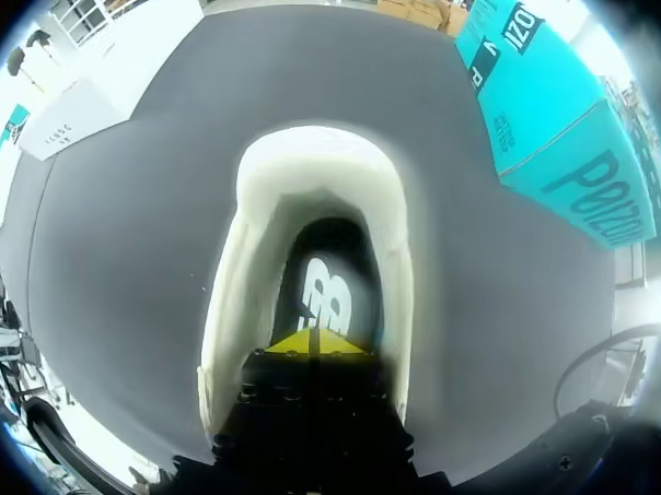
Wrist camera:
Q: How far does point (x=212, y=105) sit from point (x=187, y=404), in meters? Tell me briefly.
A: Close to 0.282 m.
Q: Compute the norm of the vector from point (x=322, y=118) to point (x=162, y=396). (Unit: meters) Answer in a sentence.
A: My estimate is 0.289 m.
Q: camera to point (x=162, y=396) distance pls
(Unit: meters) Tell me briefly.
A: 0.133 m, roughly.
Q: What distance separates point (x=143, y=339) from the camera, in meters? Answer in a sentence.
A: The depth is 0.140 m.
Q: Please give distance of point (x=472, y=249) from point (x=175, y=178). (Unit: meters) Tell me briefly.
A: 0.262 m or so.
